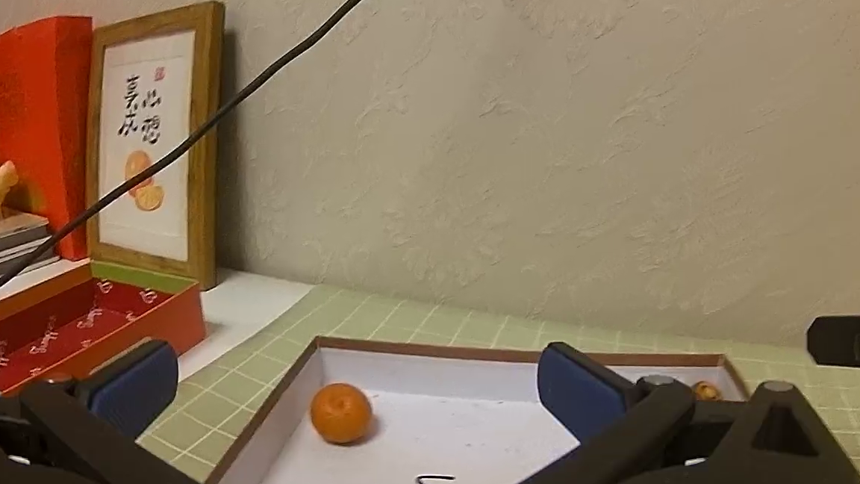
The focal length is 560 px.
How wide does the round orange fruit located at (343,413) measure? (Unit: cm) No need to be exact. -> 4 centimetres.
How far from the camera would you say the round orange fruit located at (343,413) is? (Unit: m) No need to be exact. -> 0.37 metres.
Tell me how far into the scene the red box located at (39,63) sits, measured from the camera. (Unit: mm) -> 721 millimetres.
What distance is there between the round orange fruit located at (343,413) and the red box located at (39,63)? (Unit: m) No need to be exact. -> 0.70 metres.
